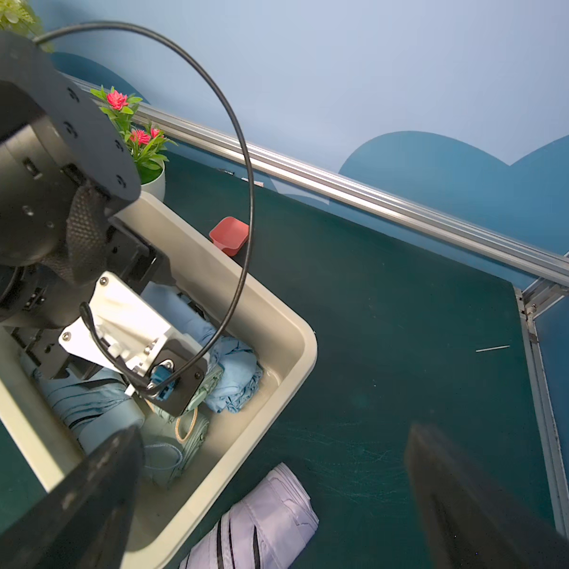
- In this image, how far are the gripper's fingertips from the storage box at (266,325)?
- 0.254 meters
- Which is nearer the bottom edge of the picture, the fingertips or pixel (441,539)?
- pixel (441,539)
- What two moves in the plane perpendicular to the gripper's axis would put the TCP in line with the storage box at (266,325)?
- left: 0.011 meters and down: 0.116 meters
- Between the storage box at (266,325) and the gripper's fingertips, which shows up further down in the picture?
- the gripper's fingertips
